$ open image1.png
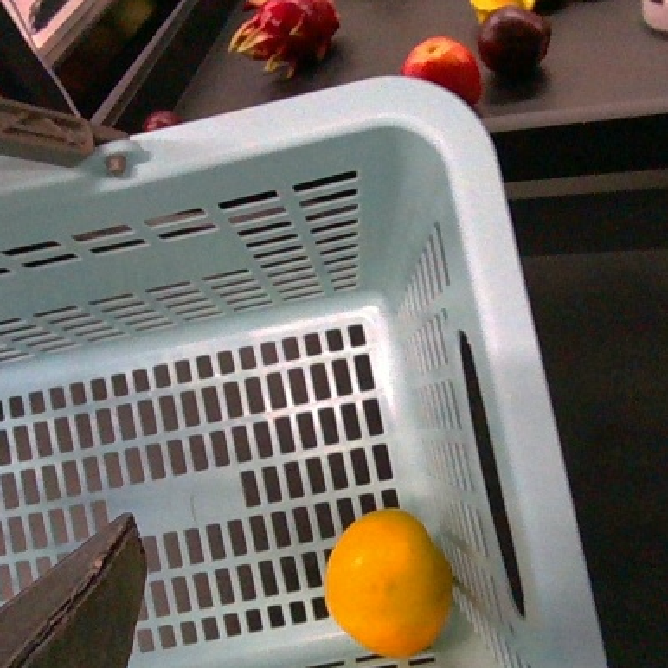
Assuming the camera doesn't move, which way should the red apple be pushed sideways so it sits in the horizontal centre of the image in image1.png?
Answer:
left
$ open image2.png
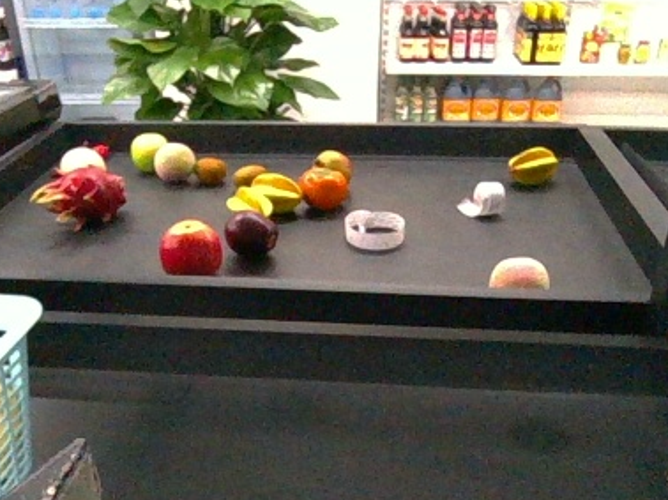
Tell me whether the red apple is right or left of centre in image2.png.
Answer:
left
